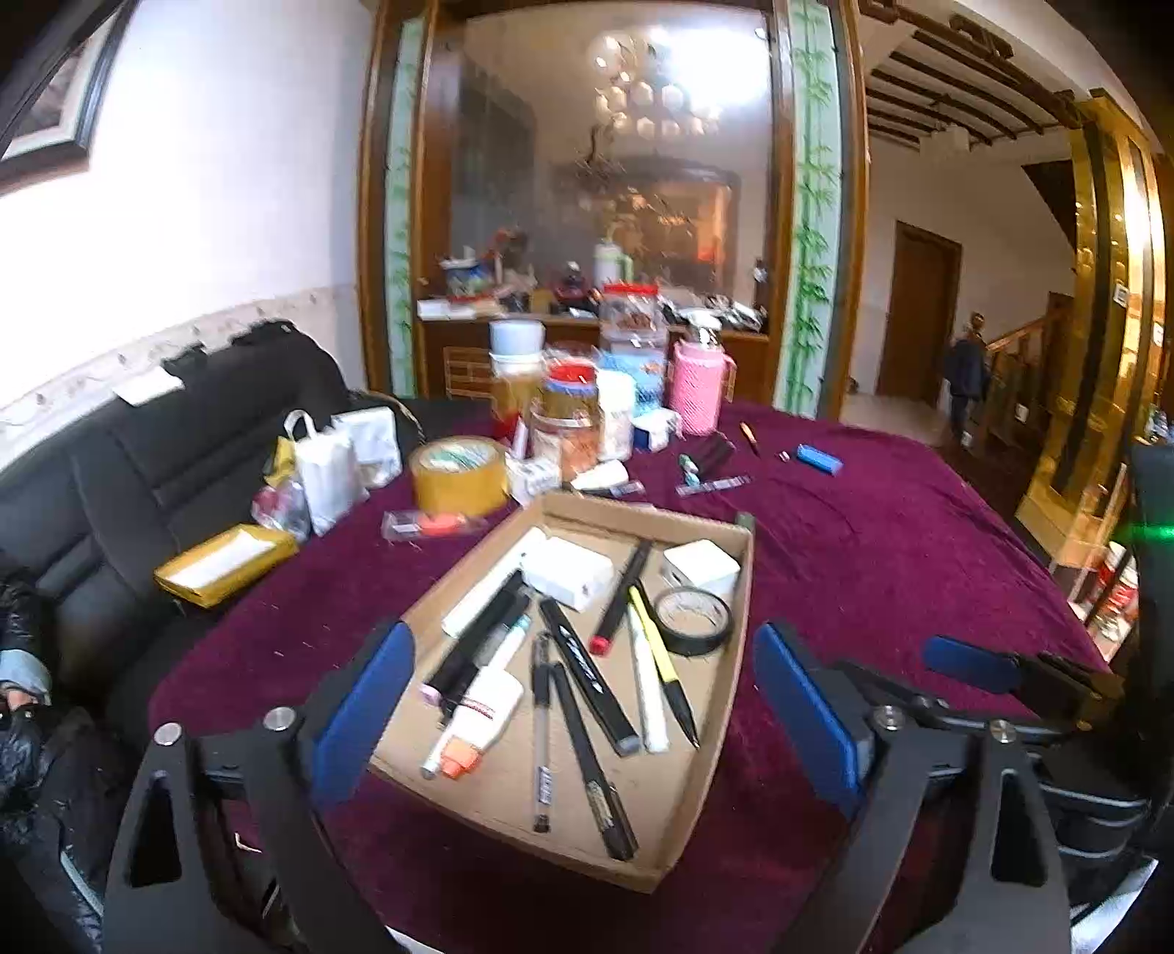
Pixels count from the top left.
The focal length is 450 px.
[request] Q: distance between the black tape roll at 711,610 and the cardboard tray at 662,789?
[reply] 15.0 cm
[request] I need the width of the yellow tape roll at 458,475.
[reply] 10.1 cm
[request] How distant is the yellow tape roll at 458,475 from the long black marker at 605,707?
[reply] 28.9 cm
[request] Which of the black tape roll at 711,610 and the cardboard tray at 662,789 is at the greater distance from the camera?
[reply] the black tape roll
